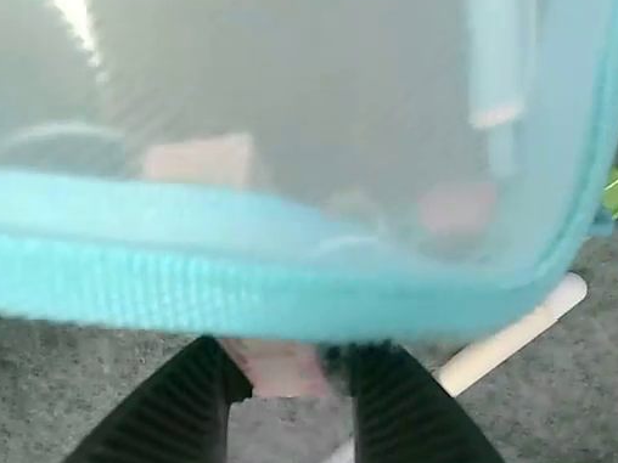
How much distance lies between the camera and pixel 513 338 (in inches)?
7.61

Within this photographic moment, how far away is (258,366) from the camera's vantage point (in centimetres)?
12.1

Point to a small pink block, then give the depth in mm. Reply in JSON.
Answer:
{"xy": [277, 376], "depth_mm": 123}

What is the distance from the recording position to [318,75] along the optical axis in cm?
14.9

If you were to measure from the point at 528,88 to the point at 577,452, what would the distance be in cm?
16.1

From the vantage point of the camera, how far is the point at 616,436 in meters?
0.221

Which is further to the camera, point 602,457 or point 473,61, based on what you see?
point 602,457

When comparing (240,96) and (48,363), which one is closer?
(240,96)

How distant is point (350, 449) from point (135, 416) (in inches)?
6.08

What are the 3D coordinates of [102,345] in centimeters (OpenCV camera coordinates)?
(-8.0, 4.4, 21.6)

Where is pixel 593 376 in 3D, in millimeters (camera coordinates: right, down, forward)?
(110, 56, 209)

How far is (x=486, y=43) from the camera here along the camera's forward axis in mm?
145

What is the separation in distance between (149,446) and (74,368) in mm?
151

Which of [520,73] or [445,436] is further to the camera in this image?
[520,73]

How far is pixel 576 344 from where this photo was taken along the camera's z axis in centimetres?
20.3

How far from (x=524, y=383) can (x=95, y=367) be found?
0.170m

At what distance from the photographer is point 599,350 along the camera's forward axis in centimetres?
20.4

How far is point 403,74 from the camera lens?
148 millimetres
